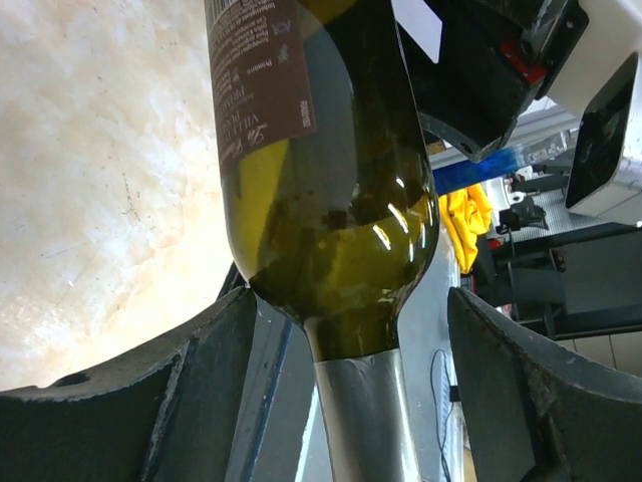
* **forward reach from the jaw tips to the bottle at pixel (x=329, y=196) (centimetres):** 0.8
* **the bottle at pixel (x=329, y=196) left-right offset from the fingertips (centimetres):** left 0.6
